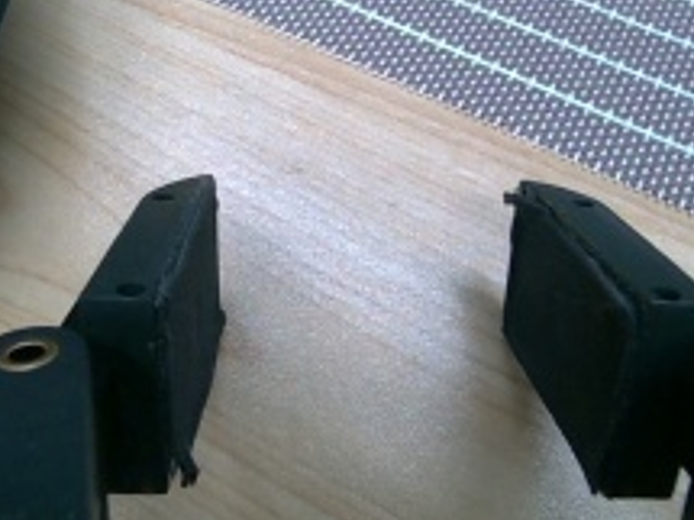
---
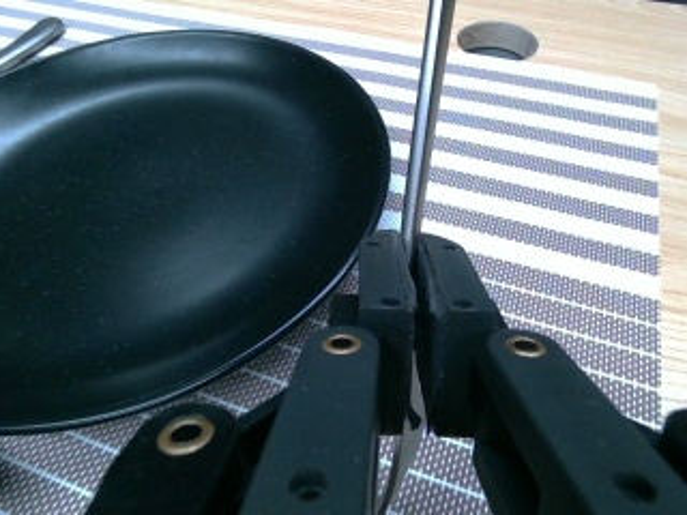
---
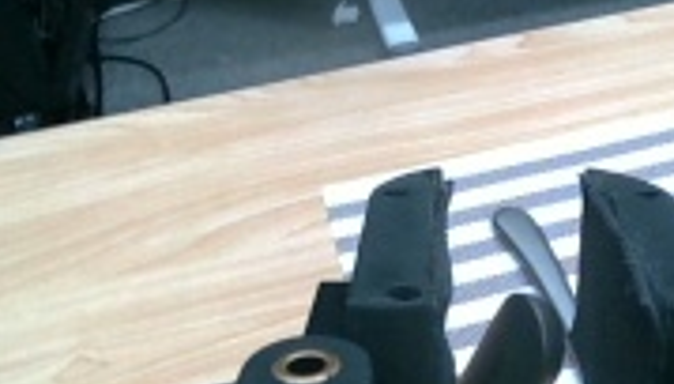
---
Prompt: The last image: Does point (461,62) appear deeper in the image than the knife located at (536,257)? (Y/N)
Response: Y

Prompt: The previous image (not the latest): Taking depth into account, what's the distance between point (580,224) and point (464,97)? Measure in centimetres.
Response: Approx. 9.9 cm

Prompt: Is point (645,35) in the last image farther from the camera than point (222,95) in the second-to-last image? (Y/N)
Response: Y

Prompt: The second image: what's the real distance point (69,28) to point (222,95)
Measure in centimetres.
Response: Approx. 16.0 cm

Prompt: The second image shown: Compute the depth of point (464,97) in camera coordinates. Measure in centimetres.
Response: Approx. 24.9 cm

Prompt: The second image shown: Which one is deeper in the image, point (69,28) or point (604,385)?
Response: Point (69,28)

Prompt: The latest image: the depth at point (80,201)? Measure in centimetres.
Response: Approx. 42.9 cm

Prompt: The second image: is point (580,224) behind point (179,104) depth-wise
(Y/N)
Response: N

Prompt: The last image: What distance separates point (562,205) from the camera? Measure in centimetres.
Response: Approx. 38.0 cm

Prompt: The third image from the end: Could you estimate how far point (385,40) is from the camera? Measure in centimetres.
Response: Approx. 13.6 cm

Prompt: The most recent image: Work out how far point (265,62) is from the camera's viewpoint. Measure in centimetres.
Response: Approx. 165.3 cm

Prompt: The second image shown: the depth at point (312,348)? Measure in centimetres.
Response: Approx. 7.1 cm

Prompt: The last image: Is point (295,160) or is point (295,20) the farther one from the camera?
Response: Point (295,20)

